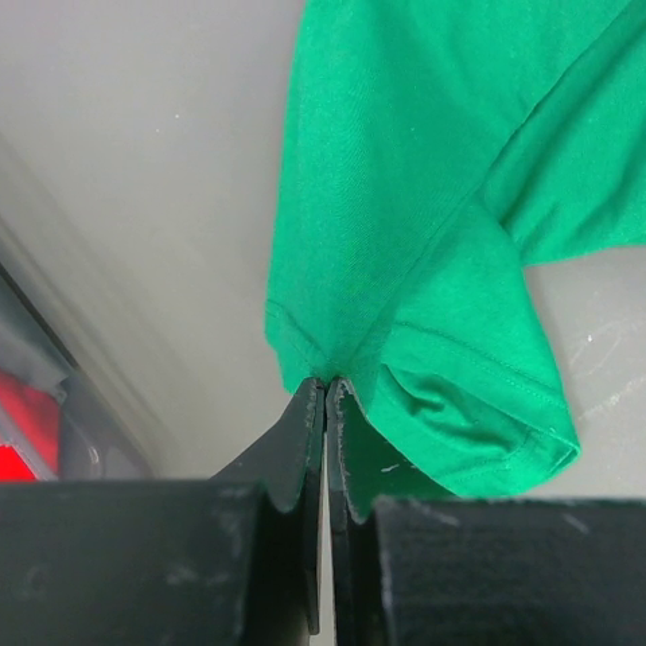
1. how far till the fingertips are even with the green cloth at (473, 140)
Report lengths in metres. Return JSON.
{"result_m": 0.127}
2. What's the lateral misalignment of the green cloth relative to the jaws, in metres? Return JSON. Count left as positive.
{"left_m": -0.063}
